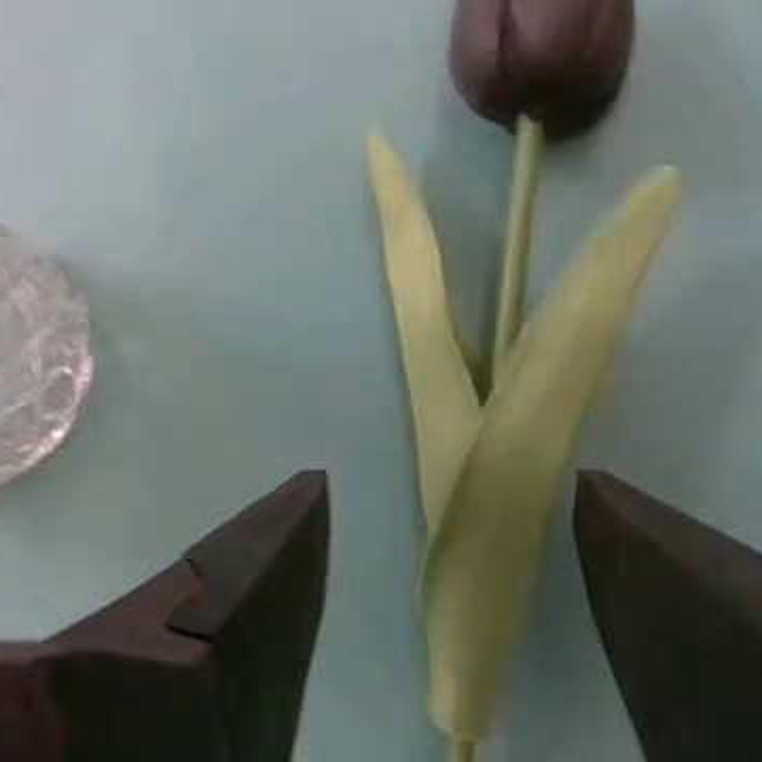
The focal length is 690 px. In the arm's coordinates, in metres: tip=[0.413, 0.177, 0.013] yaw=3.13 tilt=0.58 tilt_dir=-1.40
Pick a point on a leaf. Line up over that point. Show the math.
Leaf: pixel (485, 542)
Going straight down, the gripper lands at: (462, 507)
Gap right in the picture ≈ 0.004 m
Gap up in the picture ≈ -0.005 m
Picture right, in the arm's axes = (cos(yaw), sin(yaw)) = (cos(3.13), sin(3.13)) = (-1.000, 0.012)
Picture up, in the arm's axes = (-sin(yaw), cos(yaw)) = (-0.012, -1.000)
Move = gap right · picture right + gap up · picture up = 0.004 · (-1.000, 0.012) + (-0.005) · (-0.012, -1.000) = (-0.004, 0.005) m
New position = tip + move = (0.413, 0.177) + (-0.004, 0.005) = (0.409, 0.182) m
Distance to move = √((-0.004)² + 0.005²) = 0.006 m
Lined up to begin with (within 0.02 m)? 0.006 < 0.02, so yes
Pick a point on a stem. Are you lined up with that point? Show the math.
Stem: pixel (528, 128)
Going straight down, the gripper lands at: (462, 507)
Gap right in the picture ≈ 0.014 m
Gap up in the picture ≈ 0.073 m
Picture right, in the arm's axes = (cos(yaw), sin(yaw)) = (cos(3.13), sin(3.13)) = (-1.000, 0.012)
Picture up, in the arm's axes = (-sin(yaw), cos(yaw)) = (-0.012, -1.000)
Move = gap right · picture right + gap up · picture up = 0.014 · (-1.000, 0.012) + 0.073 · (-0.012, -1.000) = (-0.015, -0.073) m
New position = tip + move = (0.413, 0.177) + (-0.015, -0.073) = (0.398, 0.104) m
Distance to move = √((-0.015)² + (-0.073)²) = 0.075 m
Lined up (within 0.02 m)? 0.075 ≥ 0.02, so no
